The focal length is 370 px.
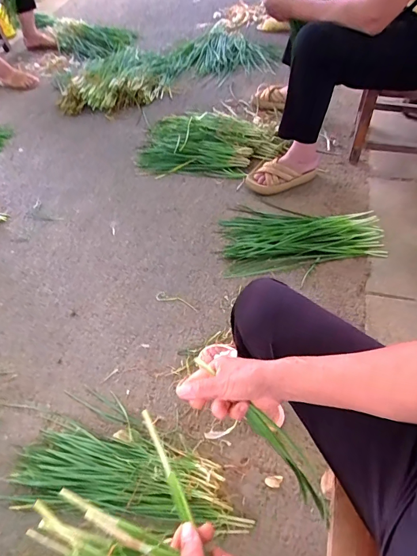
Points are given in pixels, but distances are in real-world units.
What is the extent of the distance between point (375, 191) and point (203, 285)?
70.7 centimetres

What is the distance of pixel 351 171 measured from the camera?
4.388ft

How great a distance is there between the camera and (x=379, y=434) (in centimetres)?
40.6

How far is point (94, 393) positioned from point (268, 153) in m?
1.021

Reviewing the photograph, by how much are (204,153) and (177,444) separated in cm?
100.5

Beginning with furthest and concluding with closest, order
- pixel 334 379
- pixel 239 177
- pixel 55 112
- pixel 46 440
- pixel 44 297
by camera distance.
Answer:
pixel 55 112, pixel 239 177, pixel 44 297, pixel 46 440, pixel 334 379

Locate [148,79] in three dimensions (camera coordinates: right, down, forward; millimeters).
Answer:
(-268, -893, 1674)

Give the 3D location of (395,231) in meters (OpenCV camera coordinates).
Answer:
(0.566, -0.140, 1.124)

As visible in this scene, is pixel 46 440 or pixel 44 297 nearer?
pixel 46 440

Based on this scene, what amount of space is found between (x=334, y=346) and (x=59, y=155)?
1.339m

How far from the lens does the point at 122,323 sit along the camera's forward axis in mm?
989

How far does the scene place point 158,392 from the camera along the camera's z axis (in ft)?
2.844

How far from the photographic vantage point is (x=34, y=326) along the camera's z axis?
1002 millimetres

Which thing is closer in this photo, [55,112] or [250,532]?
[250,532]

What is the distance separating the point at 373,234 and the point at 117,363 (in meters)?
0.817

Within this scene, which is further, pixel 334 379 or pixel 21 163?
pixel 21 163

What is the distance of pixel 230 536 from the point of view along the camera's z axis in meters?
0.696

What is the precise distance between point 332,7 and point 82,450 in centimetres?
130.6

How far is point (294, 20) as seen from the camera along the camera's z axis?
1151 millimetres

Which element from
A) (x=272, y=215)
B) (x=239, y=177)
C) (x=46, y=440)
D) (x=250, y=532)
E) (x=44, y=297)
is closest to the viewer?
(x=250, y=532)

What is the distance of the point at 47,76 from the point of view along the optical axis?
1.926 meters

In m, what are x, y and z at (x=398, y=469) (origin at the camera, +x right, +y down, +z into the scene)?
(0.200, 0.201, 0.391)

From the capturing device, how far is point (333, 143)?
56.34 inches
